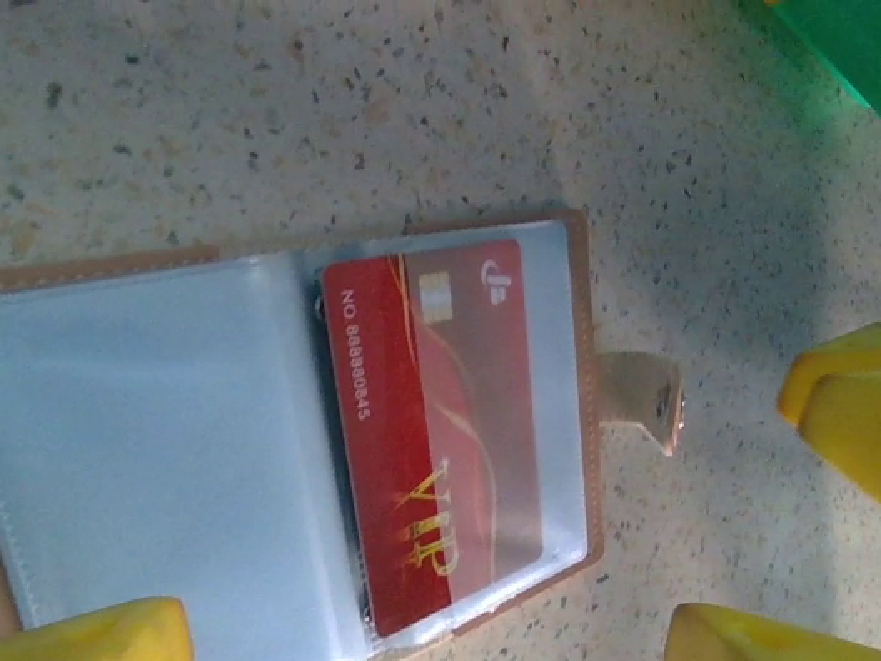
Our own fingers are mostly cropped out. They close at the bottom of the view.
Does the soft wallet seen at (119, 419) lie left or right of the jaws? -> left
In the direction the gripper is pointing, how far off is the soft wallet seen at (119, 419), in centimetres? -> 3.1 centimetres
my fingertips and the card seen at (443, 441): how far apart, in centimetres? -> 6.4 centimetres
